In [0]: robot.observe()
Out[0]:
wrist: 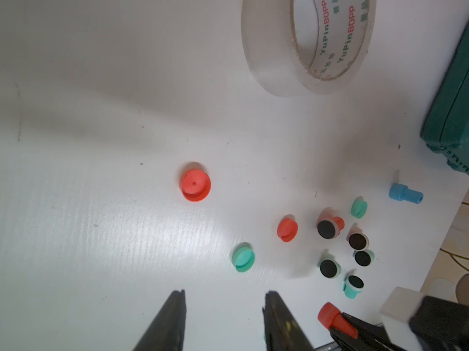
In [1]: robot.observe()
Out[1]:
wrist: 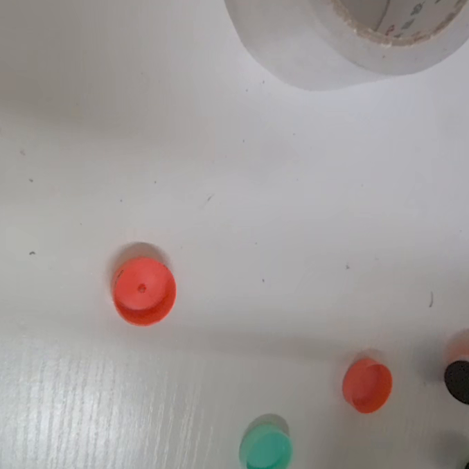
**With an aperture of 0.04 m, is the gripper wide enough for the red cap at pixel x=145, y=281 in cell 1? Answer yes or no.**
Yes.

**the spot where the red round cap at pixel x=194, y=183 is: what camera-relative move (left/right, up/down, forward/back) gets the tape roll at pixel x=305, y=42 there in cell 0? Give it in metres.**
0.102 m to the left, 0.124 m down, 0.014 m back.

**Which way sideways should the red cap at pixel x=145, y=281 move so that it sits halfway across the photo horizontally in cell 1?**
Right.

